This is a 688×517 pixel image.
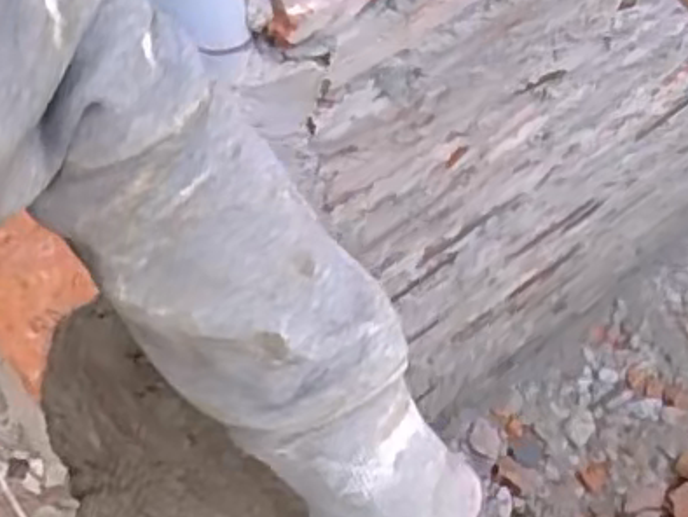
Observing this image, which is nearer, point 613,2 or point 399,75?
point 399,75

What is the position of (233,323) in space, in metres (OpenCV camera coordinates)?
(-0.038, 0.022, 0.350)

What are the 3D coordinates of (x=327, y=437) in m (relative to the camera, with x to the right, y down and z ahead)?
(-0.006, 0.064, 0.364)

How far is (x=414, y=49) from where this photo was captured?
889mm

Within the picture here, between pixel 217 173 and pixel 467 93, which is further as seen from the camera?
pixel 467 93

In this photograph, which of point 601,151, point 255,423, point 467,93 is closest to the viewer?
point 255,423

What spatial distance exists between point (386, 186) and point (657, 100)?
0.713 metres

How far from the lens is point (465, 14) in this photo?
0.901m

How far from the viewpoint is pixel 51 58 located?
1.009 ft

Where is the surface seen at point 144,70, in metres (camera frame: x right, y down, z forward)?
(-0.064, -0.061, 0.325)

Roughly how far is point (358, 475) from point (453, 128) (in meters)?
0.793

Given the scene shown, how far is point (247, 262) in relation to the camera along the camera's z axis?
0.347 meters

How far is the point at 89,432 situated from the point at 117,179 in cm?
23.6

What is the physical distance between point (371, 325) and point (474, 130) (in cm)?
83.2

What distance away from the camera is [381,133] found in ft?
3.324

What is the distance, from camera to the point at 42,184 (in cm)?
32.9

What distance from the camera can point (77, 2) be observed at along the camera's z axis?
0.318m

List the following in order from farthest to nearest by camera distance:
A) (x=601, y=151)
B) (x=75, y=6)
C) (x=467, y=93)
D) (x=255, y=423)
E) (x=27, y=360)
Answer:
(x=601, y=151) → (x=467, y=93) → (x=27, y=360) → (x=255, y=423) → (x=75, y=6)

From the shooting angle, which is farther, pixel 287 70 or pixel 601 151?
pixel 601 151

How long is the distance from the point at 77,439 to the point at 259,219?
23.5 cm

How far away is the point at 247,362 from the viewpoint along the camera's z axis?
35.9 centimetres

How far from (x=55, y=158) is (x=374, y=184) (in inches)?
31.01

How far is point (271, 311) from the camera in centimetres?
35.0
